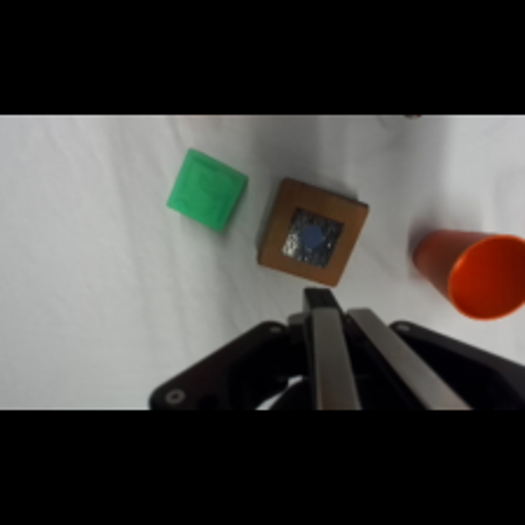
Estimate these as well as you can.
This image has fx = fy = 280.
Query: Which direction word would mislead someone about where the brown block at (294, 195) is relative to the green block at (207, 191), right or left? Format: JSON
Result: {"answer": "left"}
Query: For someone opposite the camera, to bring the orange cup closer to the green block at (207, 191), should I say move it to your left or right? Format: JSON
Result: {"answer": "right"}
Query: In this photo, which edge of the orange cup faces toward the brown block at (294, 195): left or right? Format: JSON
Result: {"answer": "left"}
